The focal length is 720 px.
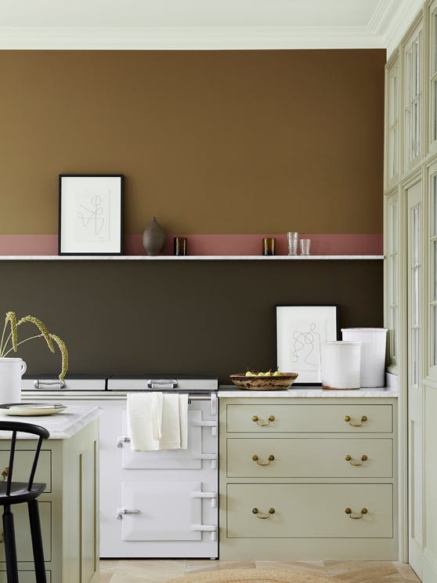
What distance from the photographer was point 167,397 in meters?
4.31

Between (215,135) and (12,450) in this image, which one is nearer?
(12,450)

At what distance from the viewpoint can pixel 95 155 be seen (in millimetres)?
4984

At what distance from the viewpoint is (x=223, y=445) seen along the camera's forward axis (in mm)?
4348

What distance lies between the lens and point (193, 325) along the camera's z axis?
16.3 feet

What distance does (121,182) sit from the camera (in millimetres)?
4941

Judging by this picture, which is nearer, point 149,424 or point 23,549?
point 23,549

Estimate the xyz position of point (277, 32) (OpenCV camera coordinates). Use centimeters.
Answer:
(40, -175, 491)

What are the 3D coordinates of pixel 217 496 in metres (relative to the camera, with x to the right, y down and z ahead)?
(-0.01, 1.22, 4.33)

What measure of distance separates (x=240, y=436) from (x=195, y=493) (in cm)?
43

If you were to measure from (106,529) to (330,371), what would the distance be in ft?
5.46

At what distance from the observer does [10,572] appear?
2471 millimetres

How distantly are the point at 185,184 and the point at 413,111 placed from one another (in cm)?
160

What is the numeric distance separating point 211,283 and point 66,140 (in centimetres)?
140

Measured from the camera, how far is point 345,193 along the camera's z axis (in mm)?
4965

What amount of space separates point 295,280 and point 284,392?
34.6 inches

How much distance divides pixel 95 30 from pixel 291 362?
2.61 meters

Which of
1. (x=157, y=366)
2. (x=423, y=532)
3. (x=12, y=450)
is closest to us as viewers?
(x=12, y=450)

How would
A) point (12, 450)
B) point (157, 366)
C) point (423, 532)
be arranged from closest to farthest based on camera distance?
1. point (12, 450)
2. point (423, 532)
3. point (157, 366)

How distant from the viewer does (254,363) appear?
493 cm

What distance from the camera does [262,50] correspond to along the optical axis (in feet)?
16.4

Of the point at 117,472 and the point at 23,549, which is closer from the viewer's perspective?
the point at 23,549

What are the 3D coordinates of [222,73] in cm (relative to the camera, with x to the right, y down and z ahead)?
(2, -151, 500)
